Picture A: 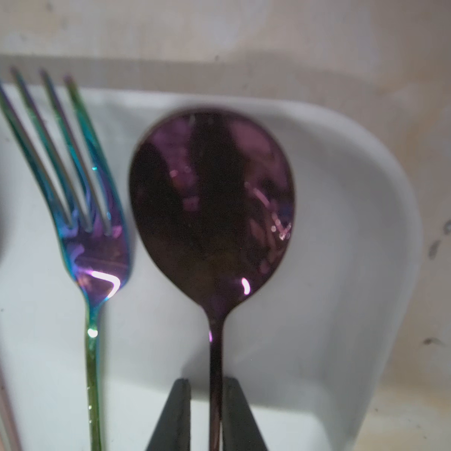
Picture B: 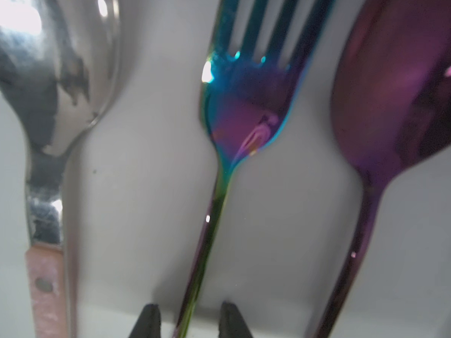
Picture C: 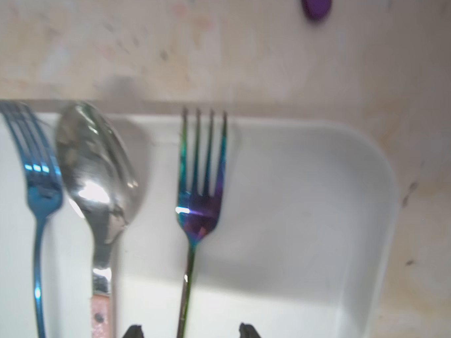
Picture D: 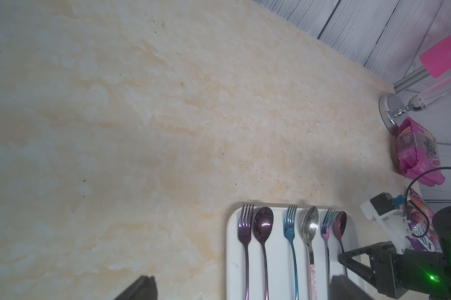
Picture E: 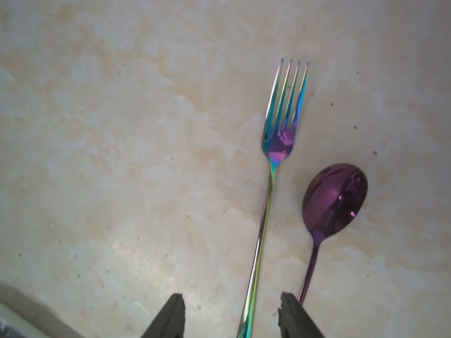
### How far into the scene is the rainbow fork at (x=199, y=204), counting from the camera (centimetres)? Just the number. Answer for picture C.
10.9

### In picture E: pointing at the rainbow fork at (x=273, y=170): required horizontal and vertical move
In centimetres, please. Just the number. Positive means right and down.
[2.8, -2.7]

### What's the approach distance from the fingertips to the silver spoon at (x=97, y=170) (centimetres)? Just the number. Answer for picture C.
3.5

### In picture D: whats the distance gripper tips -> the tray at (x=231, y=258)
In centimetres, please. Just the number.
18.8

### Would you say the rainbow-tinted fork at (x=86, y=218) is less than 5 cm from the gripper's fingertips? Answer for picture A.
No

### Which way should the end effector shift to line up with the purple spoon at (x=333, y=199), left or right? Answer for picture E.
right

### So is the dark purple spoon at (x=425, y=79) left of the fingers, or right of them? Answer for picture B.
right

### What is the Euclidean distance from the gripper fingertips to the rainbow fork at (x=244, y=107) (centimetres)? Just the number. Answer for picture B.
7.0

